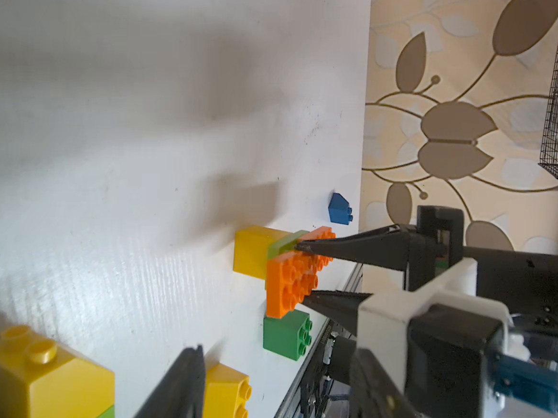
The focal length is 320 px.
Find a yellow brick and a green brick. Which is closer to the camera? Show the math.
Yellow brick: pixel (48, 391), depth: about 10.5 cm
Green brick: pixel (287, 333), depth: about 31.2 cm
Comparison: 10.5 < 31.2
Closer to the camera: yellow brick
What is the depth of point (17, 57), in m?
0.115
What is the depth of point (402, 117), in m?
0.695
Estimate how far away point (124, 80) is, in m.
0.155
